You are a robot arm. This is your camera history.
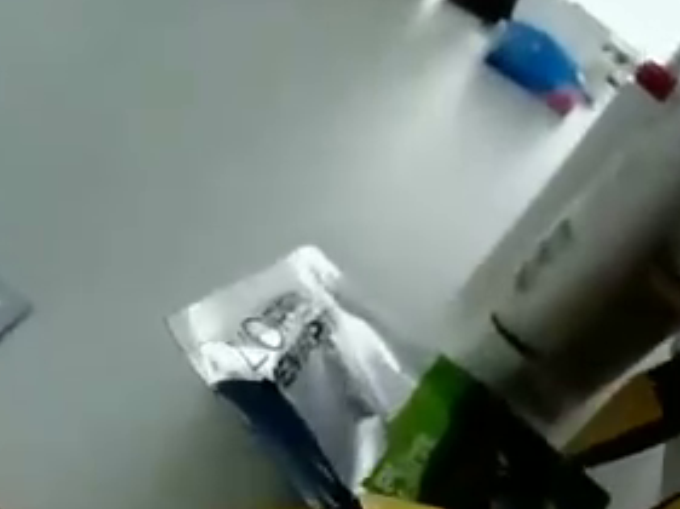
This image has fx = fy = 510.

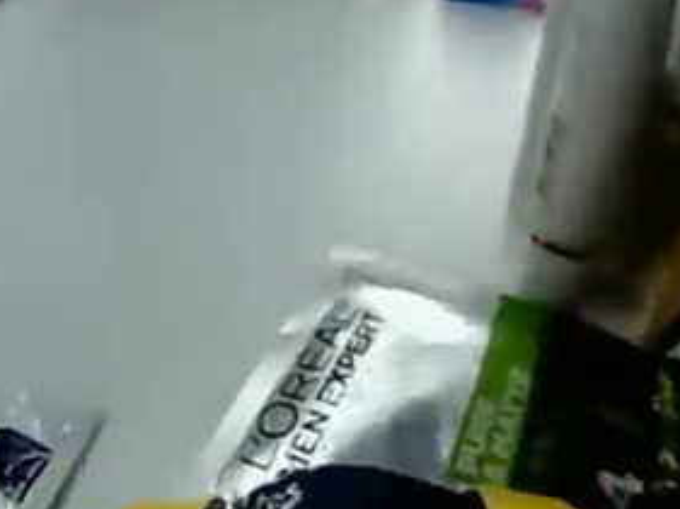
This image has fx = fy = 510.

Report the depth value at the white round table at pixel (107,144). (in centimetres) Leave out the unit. 26.9
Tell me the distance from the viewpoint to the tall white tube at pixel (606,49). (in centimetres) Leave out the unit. 10.9
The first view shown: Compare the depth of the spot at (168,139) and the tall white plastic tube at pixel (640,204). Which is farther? spot at (168,139)
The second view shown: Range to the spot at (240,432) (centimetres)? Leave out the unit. 13.6
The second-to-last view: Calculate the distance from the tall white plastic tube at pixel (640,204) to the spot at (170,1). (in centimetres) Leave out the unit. 33.0
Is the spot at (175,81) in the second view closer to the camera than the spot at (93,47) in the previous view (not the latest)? no
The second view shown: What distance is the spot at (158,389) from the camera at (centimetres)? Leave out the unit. 14.8
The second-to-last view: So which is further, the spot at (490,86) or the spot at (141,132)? spot at (490,86)
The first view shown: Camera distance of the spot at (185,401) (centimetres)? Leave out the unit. 13.0
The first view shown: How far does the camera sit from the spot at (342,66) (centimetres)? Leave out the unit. 35.6
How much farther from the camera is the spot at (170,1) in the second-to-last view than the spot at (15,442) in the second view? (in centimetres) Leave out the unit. 19.5
